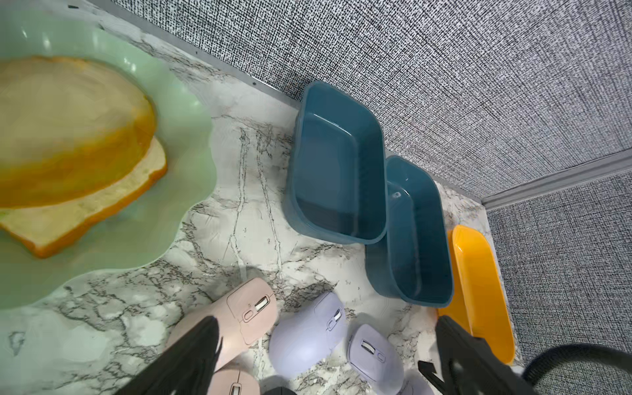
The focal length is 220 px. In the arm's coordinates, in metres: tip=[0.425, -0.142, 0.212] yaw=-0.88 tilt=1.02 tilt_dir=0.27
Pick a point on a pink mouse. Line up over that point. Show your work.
Pink mouse: at (244, 310)
Where the gripper would land: (231, 315)
Error right in the image: about 0.012 m
Error up in the image: about 0.004 m
Image right, in the arm's axes = (cos(yaw), sin(yaw)) = (cos(-0.88), sin(-0.88)) = (0.637, -0.771)
Image up, in the arm's axes = (-sin(yaw), cos(yaw)) = (0.771, 0.637)
Move = error right * image right + error up * image up = 0.012 * (0.637, -0.771) + 0.004 * (0.771, 0.637) = (0.011, -0.007) m
Goal = tip + move = (0.425, -0.142) + (0.011, -0.007) = (0.436, -0.149) m
Distance to move = sqrt(0.011^2 + (-0.007)^2) = 0.013 m
Lined up before moving (within 0.02 m)? 0.013 < 0.02, so yes
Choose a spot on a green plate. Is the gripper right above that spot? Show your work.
Green plate: at (126, 242)
Where the gripper would land: (231, 315)
Error right in the image: about -0.098 m
Error up in the image: about 0.057 m
Image right, in the arm's axes = (cos(yaw), sin(yaw)) = (cos(-0.88), sin(-0.88)) = (0.637, -0.771)
Image up, in the arm's axes = (-sin(yaw), cos(yaw)) = (0.771, 0.637)
Move = error right * image right + error up * image up = -0.098 * (0.637, -0.771) + 0.057 * (0.771, 0.637) = (-0.018, 0.112) m
Goal = tip + move = (0.425, -0.142) + (-0.018, 0.112) = (0.407, -0.030) m
Distance to move = sqrt((-0.018)^2 + 0.112^2) = 0.113 m
Lined up (within 0.02 m)? 0.113 >= 0.02, so no
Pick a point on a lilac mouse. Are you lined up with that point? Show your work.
Lilac mouse: at (308, 333)
Where the gripper would land: (231, 315)
Error right in the image: about 0.088 m
Error up in the image: about -0.019 m
Image right, in the arm's axes = (cos(yaw), sin(yaw)) = (cos(-0.88), sin(-0.88)) = (0.637, -0.771)
Image up, in the arm's axes = (-sin(yaw), cos(yaw)) = (0.771, 0.637)
Move = error right * image right + error up * image up = 0.088 * (0.637, -0.771) + (-0.019) * (0.771, 0.637) = (0.041, -0.080) m
Goal = tip + move = (0.425, -0.142) + (0.041, -0.080) = (0.466, -0.222) m
Distance to move = sqrt(0.041^2 + (-0.080)^2) = 0.090 m
Lined up (within 0.02 m)? 0.090 >= 0.02, so no
